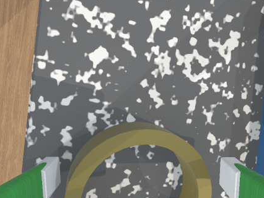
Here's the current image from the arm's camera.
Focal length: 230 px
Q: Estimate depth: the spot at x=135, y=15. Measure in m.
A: 0.152
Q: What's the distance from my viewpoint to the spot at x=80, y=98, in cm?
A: 14.9
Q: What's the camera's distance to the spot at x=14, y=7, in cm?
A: 72.8
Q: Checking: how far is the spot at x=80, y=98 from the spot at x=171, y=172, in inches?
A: 3.4
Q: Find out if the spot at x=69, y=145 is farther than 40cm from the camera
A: no
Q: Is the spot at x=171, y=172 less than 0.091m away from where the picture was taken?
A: no
